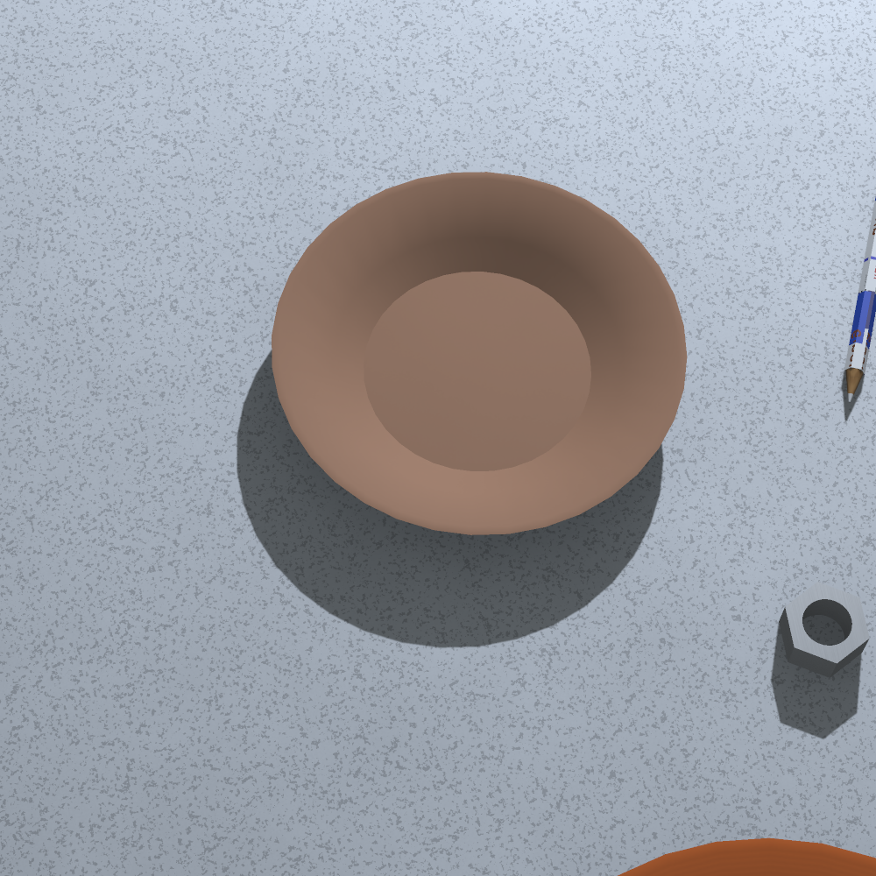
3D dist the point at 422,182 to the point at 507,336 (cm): 6.5
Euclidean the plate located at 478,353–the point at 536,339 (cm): 2.2
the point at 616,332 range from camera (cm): 80.6
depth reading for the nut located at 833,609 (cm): 76.2
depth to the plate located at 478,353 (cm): 80.8
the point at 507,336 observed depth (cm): 81.1
